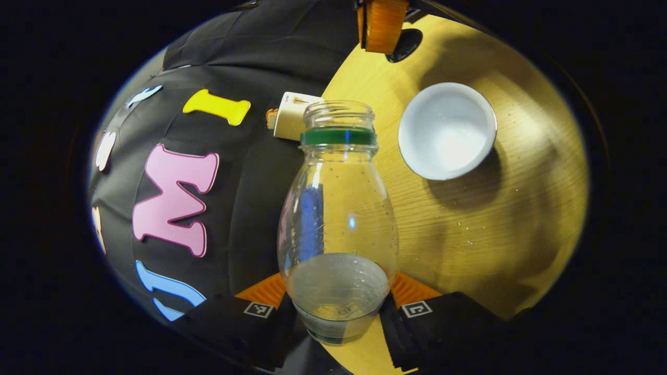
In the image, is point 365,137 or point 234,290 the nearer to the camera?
point 365,137

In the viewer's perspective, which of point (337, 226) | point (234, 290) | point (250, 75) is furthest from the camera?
point (250, 75)

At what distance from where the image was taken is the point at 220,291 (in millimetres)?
314

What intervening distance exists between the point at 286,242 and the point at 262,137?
58.5 centimetres

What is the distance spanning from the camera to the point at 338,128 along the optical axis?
0.236ft

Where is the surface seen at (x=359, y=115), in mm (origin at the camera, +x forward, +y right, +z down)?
(73, 13, -41)

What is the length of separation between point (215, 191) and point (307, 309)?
1.605ft

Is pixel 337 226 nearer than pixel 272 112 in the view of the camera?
Yes

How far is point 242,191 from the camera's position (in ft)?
1.526

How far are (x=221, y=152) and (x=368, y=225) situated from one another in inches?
22.86

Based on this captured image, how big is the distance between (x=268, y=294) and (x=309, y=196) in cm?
7.7

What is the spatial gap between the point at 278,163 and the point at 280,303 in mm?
545

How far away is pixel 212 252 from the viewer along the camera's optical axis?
1.155ft

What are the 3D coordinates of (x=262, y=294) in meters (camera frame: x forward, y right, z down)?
(0.078, -0.044, 0.074)

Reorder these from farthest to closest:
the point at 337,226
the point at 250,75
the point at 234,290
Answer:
the point at 250,75 → the point at 234,290 → the point at 337,226

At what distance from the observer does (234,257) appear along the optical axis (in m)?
0.384

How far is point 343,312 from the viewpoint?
70 millimetres

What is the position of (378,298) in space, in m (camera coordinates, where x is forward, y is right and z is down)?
(0.073, 0.025, 0.069)

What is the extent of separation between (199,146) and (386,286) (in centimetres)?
64.3

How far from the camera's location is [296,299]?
0.076 metres

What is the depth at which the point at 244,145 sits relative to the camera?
1.685 ft

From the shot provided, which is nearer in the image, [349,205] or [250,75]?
[349,205]

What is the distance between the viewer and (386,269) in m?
0.075
